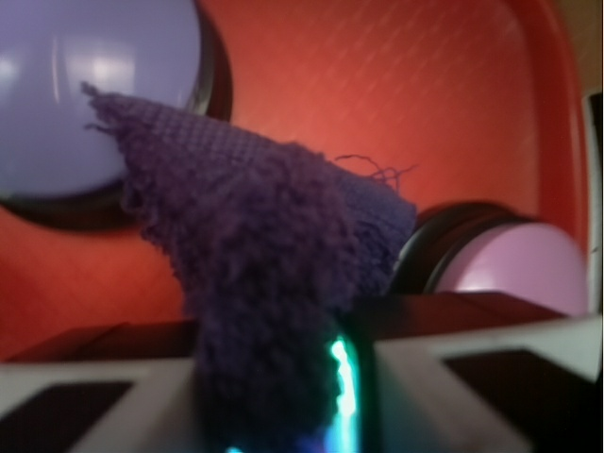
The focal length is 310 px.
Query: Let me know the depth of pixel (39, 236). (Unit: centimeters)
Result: 9.3
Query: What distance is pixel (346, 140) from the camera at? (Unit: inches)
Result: 4.5
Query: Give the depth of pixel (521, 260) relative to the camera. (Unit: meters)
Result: 0.093
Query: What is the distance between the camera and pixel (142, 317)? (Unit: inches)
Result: 4.0
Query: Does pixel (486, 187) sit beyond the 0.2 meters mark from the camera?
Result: no
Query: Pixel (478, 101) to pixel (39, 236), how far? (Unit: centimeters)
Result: 17.2
